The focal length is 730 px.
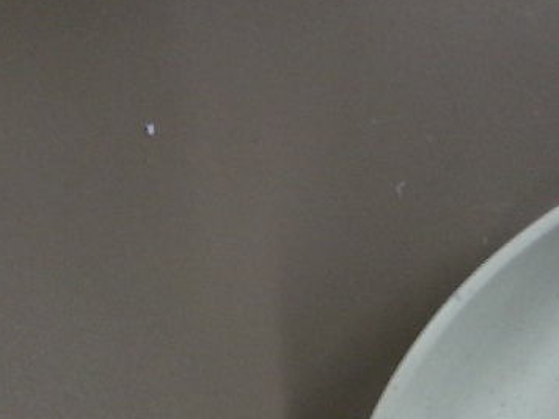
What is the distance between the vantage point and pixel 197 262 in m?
0.173

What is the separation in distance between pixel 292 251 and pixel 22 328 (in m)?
0.066

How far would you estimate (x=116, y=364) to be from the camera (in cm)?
17.1

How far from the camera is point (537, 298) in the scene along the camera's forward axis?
0.166m

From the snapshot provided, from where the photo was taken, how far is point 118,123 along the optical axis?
0.568ft

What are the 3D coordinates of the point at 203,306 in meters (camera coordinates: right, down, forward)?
(-0.018, 0.023, 0.172)

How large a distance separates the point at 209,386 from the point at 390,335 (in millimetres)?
45

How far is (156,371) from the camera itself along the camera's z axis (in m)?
0.171

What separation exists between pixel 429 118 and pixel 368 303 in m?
0.047

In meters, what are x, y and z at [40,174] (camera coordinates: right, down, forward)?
(-0.056, -0.008, 0.172)

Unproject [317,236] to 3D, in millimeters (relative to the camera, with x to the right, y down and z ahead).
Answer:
(9, 6, 174)

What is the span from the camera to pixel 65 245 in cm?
17.2

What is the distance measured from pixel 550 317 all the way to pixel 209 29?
0.105m

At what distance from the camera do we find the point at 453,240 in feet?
0.575

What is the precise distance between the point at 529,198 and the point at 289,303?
0.063 metres

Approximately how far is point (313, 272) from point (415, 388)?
0.036 metres

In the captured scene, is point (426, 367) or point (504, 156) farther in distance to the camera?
point (504, 156)

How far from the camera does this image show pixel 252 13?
17.5 centimetres

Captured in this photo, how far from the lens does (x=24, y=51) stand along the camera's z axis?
0.568 ft

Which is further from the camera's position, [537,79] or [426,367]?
[537,79]
